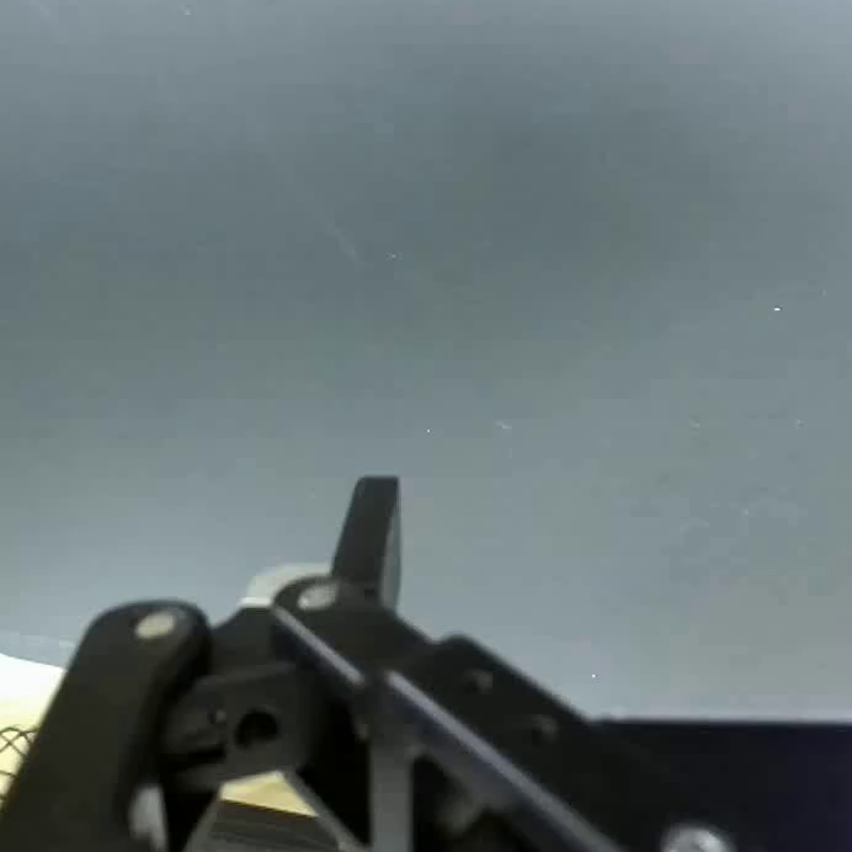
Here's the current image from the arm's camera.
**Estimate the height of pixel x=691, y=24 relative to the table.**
Its height is 0 millimeters.

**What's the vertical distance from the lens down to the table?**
The camera is at 524 millimeters.

